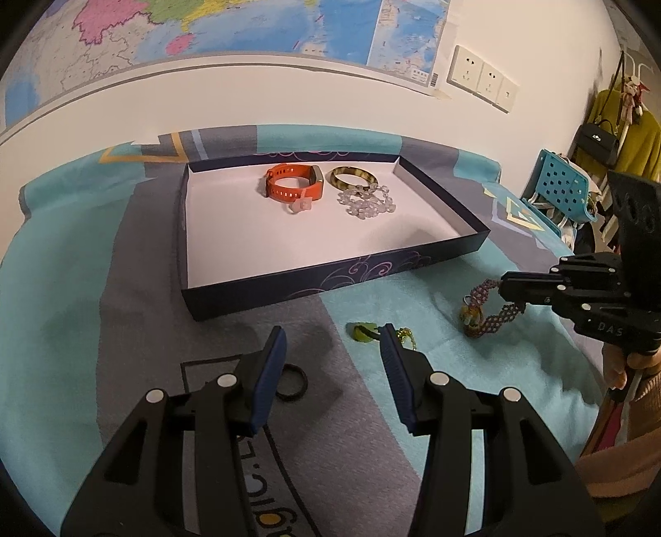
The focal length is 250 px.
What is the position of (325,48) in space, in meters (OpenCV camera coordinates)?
(-0.009, -0.312, 0.264)

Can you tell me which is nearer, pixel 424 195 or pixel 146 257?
pixel 146 257

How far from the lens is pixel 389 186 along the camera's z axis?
330 mm

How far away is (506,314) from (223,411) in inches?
7.91

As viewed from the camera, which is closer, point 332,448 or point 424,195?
point 332,448

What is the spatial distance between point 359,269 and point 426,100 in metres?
0.402

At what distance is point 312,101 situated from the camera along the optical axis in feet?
1.057

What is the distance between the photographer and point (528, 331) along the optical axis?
0.190m

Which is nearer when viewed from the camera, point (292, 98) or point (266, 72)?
point (266, 72)

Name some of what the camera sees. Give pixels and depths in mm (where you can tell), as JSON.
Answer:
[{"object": "cloth", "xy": [124, 314], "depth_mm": 131}, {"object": "gold chain", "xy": [406, 334]}, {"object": "clear bead string", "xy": [365, 203]}, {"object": "beaded bracelet", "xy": [487, 310]}, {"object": "mottled bangle", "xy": [354, 177]}, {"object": "tray", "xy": [330, 280], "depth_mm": 176}]

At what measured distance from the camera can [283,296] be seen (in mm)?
167

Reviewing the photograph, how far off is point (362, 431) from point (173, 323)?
5.28 inches

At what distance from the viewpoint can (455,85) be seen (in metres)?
0.365

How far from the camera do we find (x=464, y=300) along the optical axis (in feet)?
0.667

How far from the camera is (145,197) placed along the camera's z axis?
0.722 feet

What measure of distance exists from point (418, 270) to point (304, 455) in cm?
17.7

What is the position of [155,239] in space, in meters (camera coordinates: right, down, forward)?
(-0.156, -0.024, 0.184)

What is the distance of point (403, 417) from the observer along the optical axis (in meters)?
0.072
